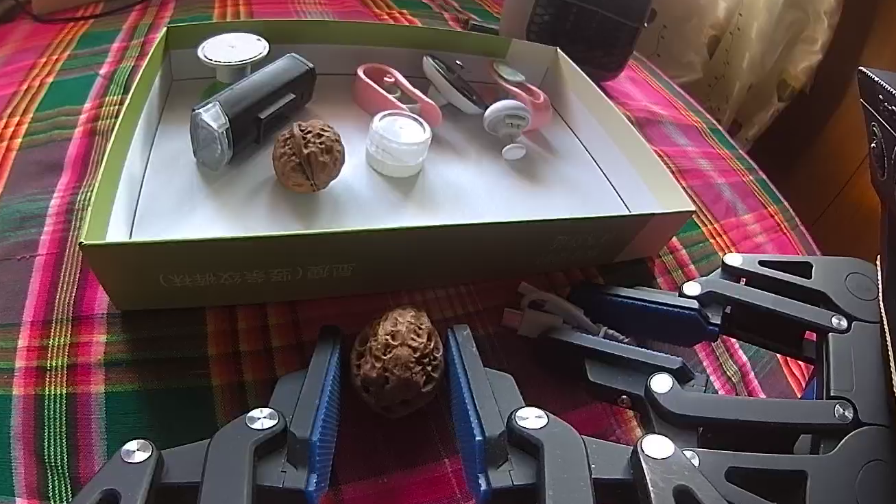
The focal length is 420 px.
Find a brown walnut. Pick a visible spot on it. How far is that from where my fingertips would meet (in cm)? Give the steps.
Where the fingertips would meet: pixel (393, 340), depth: about 13.1 cm
Brown walnut: pixel (396, 362), depth: about 10.2 cm
Forward = object depth - fingertip depth = 10.2 - 13.1 = -2.9 cm
Right of the fingertips: about 0.1 cm
Down from the fingertips: about -0.2 cm
Straight-line distance = sqrt(forward^2 + right^2 + down^2) = sqrt((-2.9)^2 + 0.1^2 + (-0.2)^2) = 2.9 cm
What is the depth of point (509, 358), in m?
0.138
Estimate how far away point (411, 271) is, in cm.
13.7
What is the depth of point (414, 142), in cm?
17.3
